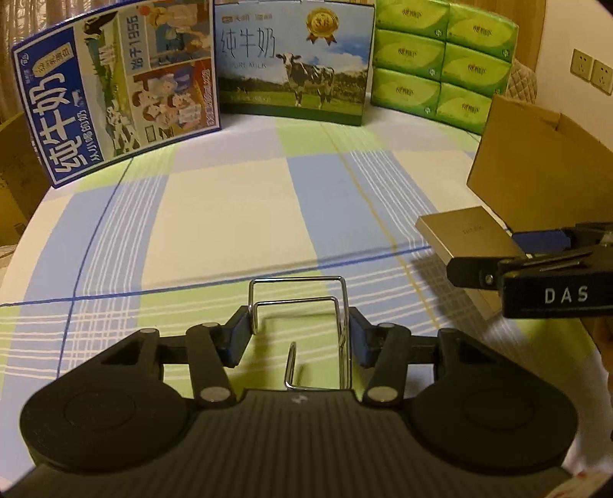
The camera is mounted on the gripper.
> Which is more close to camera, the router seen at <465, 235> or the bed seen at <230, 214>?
the router
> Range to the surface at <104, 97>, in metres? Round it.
approx. 0.27 m
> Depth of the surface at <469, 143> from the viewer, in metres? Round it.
approx. 0.42 m
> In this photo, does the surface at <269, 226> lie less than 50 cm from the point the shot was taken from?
yes
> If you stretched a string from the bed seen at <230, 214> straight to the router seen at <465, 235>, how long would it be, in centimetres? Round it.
approx. 20 cm
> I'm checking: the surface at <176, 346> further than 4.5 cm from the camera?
yes
